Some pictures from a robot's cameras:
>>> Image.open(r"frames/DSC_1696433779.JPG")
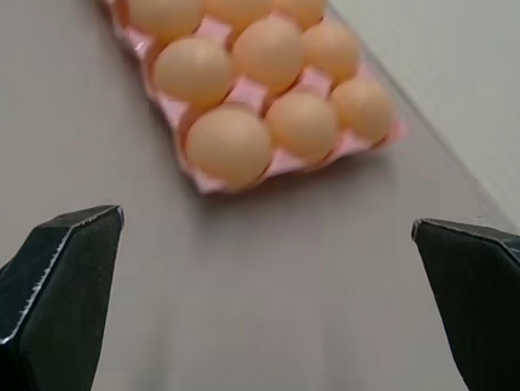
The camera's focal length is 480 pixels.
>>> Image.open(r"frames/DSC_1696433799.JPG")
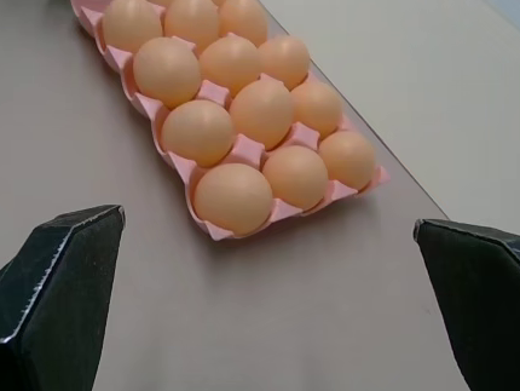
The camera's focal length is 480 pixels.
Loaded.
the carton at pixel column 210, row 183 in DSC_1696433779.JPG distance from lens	22.3 centimetres.
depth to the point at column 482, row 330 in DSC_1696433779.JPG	7.9 centimetres.
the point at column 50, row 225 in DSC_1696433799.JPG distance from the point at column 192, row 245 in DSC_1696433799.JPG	20.0 centimetres.
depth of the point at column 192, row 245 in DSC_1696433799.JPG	27.5 centimetres.
